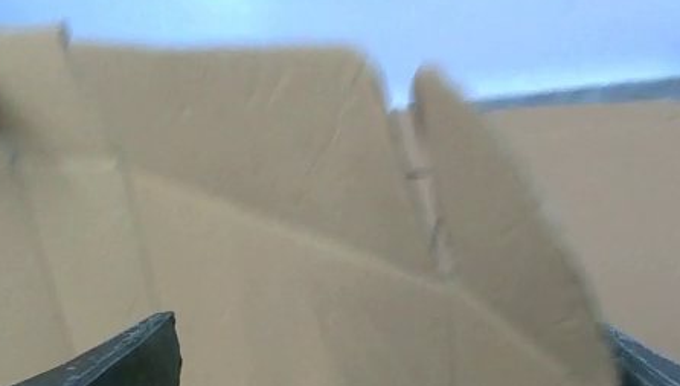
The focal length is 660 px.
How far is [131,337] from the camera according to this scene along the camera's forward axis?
12.5 centimetres

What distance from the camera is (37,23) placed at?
751 millimetres

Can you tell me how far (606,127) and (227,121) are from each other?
1.499 feet

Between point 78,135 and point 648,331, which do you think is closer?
point 78,135

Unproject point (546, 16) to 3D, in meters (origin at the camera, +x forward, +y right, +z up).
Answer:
(0.654, 0.204, 0.173)

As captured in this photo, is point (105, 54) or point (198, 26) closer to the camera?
point (105, 54)

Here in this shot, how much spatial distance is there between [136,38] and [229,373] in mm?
551

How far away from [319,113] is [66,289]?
0.19 metres

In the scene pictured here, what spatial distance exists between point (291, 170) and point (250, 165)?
0.02m

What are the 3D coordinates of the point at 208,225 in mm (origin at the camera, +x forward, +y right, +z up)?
(259, -51, -13)

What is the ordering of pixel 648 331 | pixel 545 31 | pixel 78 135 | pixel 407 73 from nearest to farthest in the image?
pixel 78 135 → pixel 648 331 → pixel 545 31 → pixel 407 73

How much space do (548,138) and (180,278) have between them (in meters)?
0.42

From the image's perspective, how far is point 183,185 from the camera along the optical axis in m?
0.26

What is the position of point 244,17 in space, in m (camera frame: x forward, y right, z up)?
(0.707, -0.098, 0.180)

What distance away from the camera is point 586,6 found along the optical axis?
0.64 m

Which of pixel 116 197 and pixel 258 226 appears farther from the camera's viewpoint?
pixel 116 197

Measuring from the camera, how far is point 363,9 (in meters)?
0.68

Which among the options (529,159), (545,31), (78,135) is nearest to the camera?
(78,135)

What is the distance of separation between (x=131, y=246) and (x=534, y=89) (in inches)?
20.21

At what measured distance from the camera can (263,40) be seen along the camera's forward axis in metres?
0.72

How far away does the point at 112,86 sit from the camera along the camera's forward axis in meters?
0.25

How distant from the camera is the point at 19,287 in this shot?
0.32m

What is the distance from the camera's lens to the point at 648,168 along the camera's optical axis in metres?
0.54
